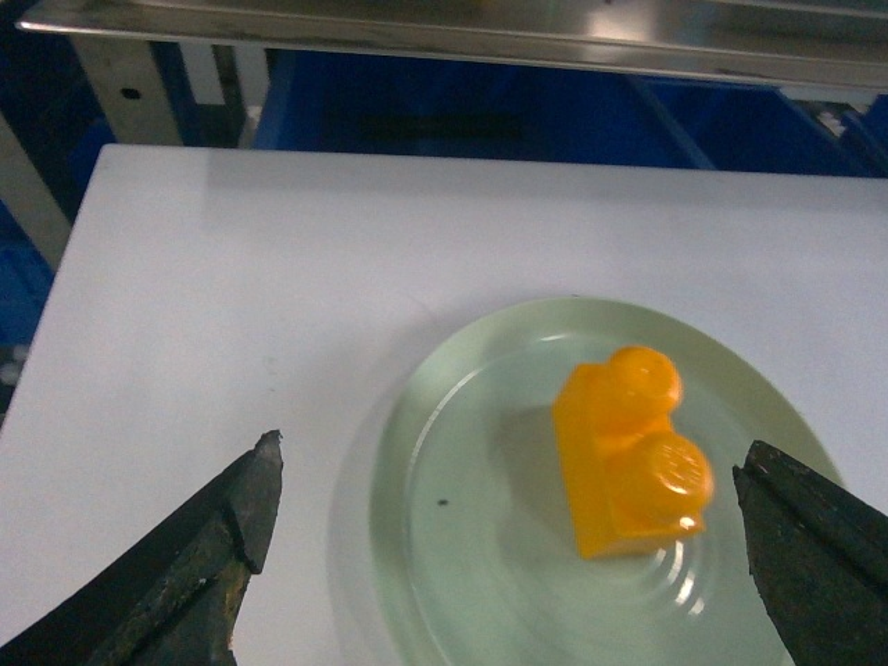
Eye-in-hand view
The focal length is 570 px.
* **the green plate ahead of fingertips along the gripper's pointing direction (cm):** 4.7
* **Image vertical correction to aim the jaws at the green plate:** down
